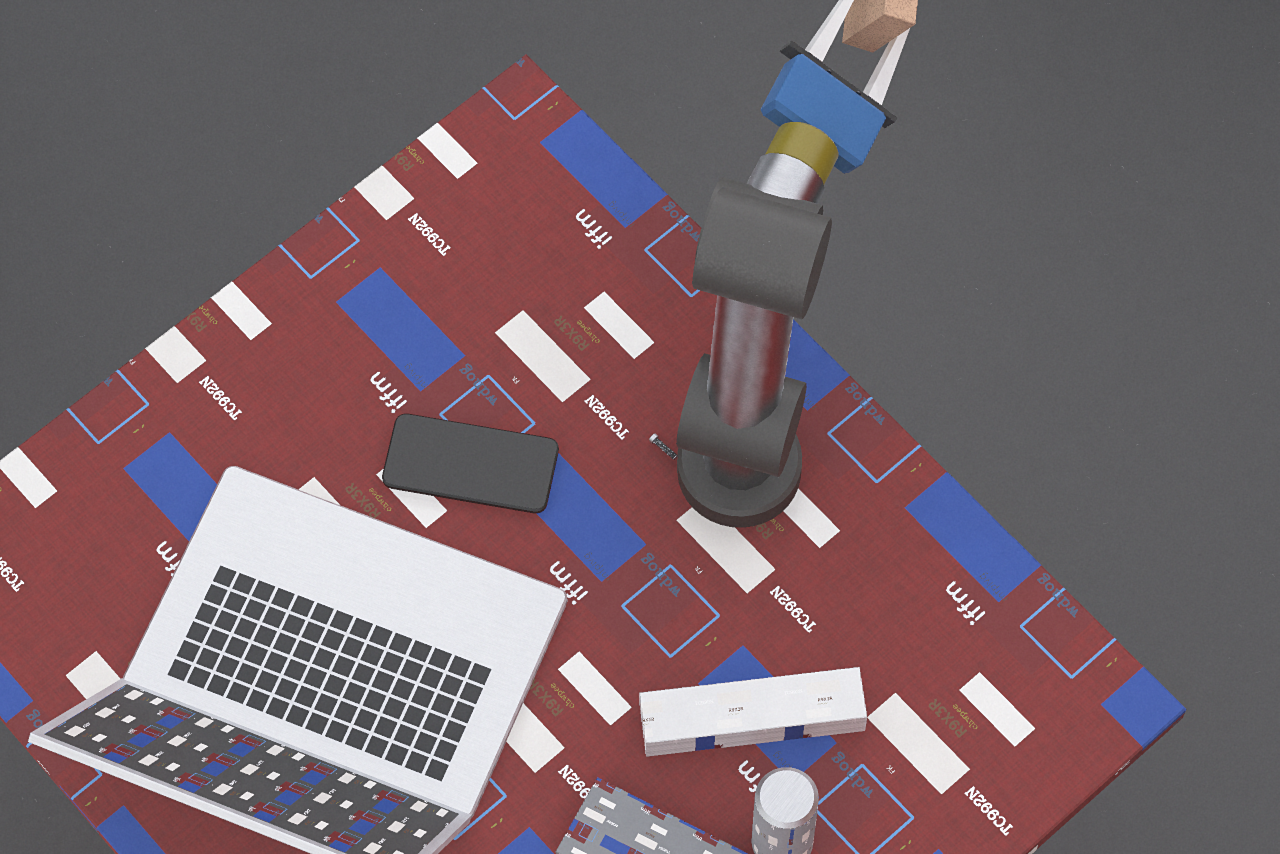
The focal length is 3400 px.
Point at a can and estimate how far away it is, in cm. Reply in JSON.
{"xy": [784, 813], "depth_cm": 281.0}
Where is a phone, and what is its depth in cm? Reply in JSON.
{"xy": [470, 463], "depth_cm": 307.4}
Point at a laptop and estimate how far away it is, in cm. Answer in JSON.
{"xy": [320, 676], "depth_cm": 298.9}
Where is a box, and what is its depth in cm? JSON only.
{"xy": [753, 711], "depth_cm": 294.5}
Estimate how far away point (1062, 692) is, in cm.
299.1
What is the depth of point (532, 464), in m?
3.073
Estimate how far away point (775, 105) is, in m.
3.022
